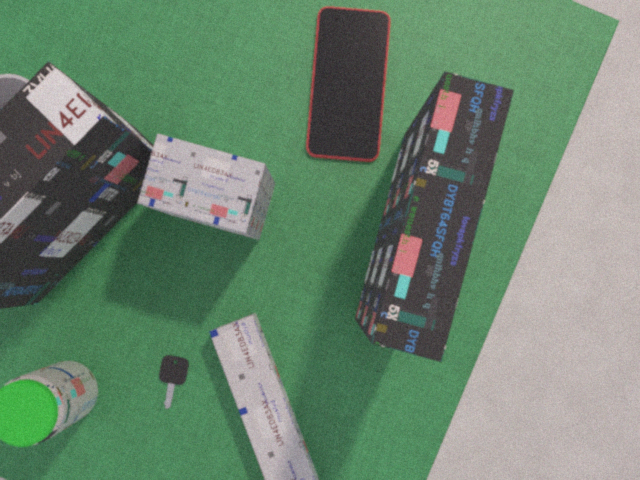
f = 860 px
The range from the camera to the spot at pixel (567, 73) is 0.875 m.
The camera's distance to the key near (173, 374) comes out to 0.861 m.
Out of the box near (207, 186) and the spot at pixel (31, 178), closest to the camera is the spot at pixel (31, 178).
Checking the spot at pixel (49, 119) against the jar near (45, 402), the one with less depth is the spot at pixel (49, 119).
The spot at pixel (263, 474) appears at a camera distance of 0.822 m.
